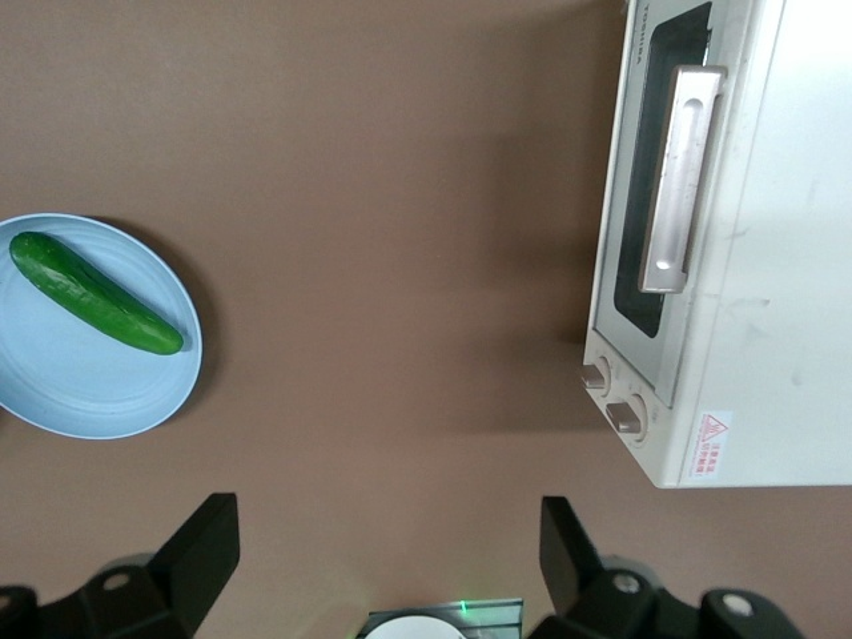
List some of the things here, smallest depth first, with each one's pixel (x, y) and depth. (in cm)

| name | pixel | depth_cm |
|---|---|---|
| white toaster oven | [718, 350] | 32.4 |
| green cucumber | [55, 269] | 44.2 |
| light blue plate | [59, 374] | 50.5 |

